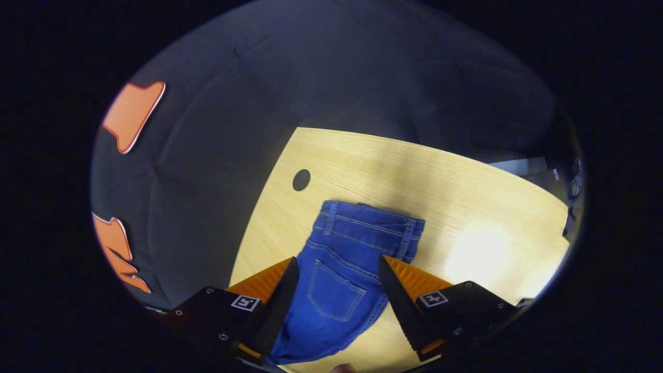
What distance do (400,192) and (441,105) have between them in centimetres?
54.7

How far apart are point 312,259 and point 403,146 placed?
0.27m

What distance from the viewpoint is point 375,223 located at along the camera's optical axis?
8.63 inches

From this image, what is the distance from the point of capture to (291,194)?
0.36m

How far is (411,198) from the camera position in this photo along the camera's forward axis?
220 mm

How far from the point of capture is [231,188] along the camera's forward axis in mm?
333

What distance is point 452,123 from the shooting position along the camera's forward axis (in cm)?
51.4

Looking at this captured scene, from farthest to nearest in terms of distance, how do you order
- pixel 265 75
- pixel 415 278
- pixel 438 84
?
pixel 438 84
pixel 265 75
pixel 415 278

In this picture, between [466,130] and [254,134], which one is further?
[466,130]

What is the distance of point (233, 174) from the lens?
1.064ft

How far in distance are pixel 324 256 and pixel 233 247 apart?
323mm

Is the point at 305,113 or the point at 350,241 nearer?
the point at 350,241

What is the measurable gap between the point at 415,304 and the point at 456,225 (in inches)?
6.37

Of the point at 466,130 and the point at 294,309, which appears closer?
the point at 294,309

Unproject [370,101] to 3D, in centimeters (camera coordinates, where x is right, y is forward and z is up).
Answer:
(11.6, 43.4, 31.2)

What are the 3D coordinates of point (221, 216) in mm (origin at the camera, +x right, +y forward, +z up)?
(-269, 335, -71)

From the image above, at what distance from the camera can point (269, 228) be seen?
37.3 cm

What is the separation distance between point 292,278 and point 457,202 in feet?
0.73

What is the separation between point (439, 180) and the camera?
0.20 metres

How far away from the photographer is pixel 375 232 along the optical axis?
0.21 m

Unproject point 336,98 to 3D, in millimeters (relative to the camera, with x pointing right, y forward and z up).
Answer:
(11, 398, 290)

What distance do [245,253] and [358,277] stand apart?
0.35 meters

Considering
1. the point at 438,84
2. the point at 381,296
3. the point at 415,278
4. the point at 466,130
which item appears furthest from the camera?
the point at 466,130
